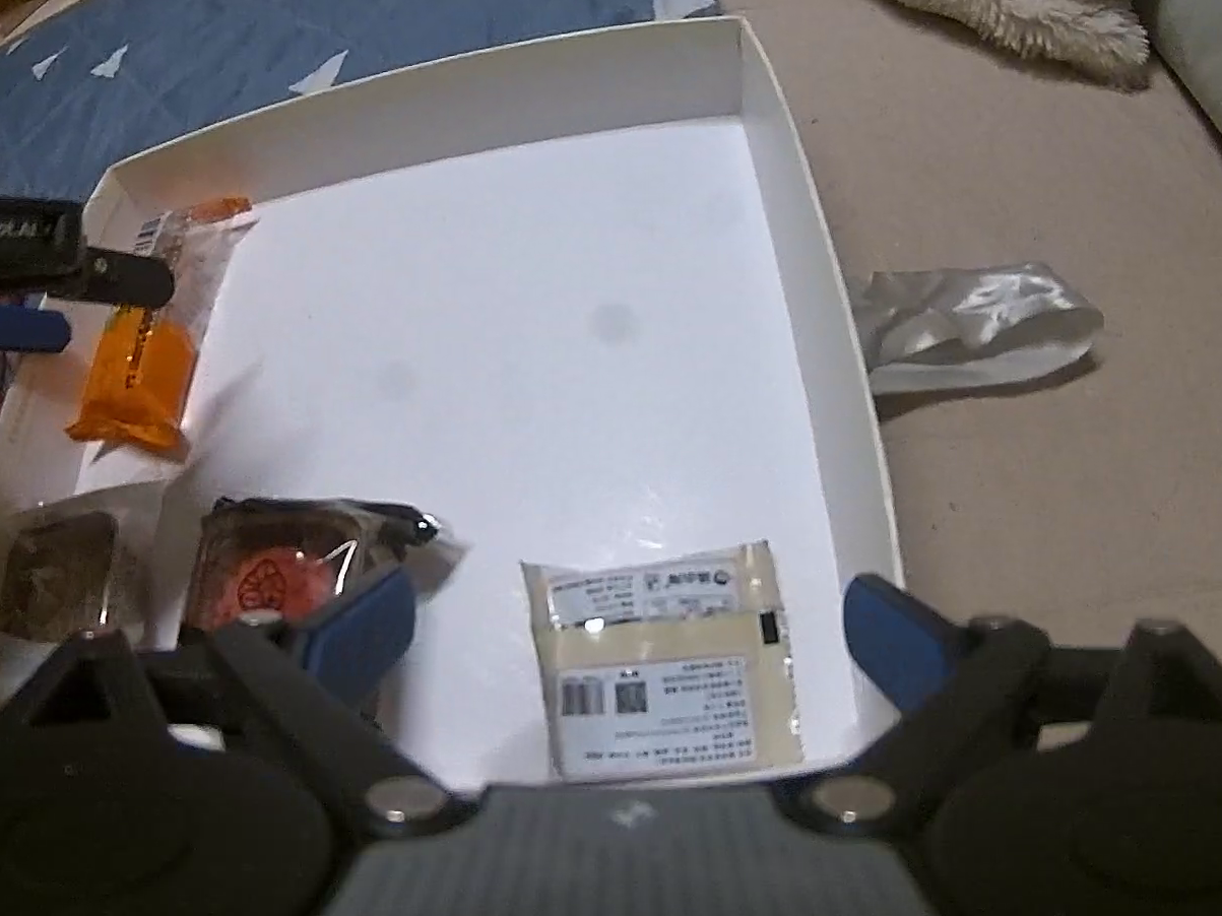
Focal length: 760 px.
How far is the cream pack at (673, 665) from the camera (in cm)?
21.6
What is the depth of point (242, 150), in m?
0.314
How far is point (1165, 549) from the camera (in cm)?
22.4
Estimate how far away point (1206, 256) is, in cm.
28.6
